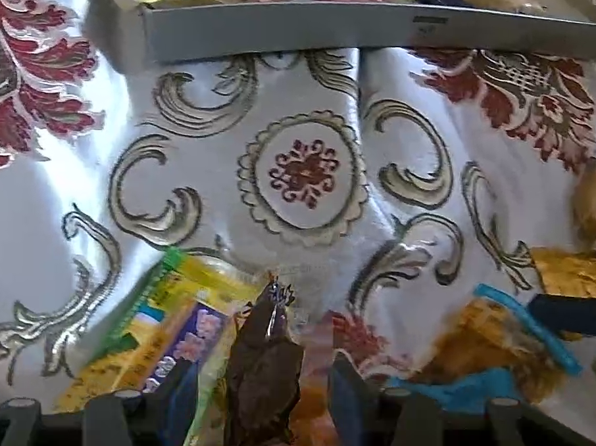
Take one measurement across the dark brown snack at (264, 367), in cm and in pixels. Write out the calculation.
Real size ≈ 2.3 cm
Opposite edges: (227, 364), (300, 371)
Apparent size = √((300 − 227)² + (371 − 364)²) = 73 px
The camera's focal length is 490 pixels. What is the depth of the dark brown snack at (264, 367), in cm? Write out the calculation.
Depth = focal length × real size / apparent size = 490 × 2.3 / 73 = 15.4 cm
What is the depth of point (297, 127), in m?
0.249
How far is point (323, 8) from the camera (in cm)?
24.4
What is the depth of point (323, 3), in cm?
24.1
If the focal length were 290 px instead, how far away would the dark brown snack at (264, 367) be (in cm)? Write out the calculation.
Depth = focal length × real size / apparent size = 290 × 2.3 / 73 = 9.1 cm
